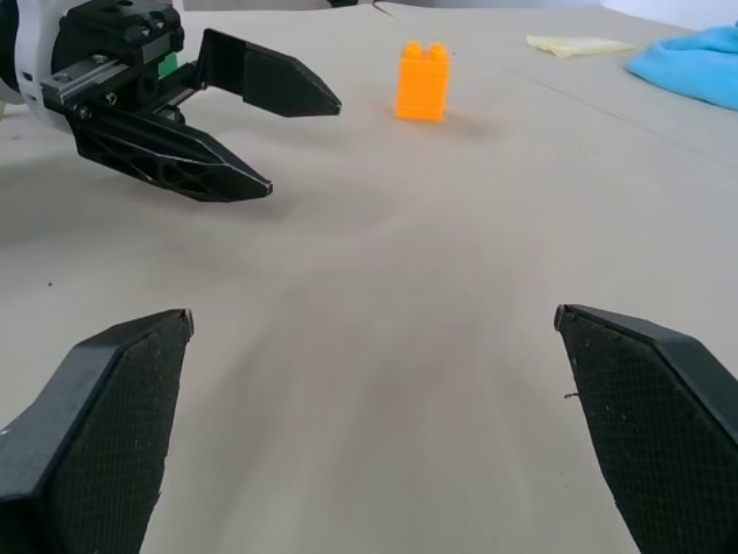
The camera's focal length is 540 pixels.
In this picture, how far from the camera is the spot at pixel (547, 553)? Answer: 0.114 meters
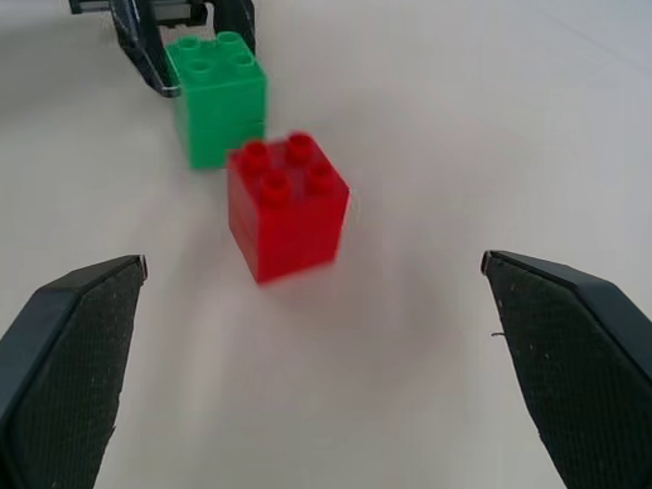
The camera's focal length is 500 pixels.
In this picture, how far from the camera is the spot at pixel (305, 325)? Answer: 0.166 meters
